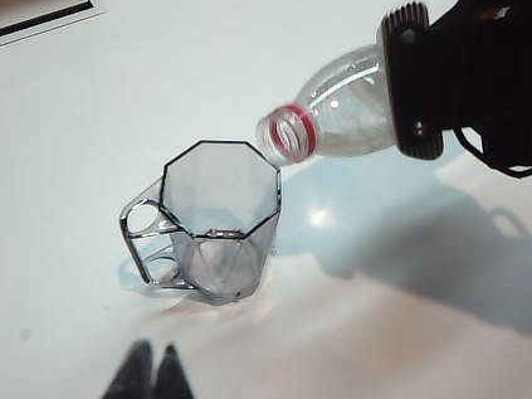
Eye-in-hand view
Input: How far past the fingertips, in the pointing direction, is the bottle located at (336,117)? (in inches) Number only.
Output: 9
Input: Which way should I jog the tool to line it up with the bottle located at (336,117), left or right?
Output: right
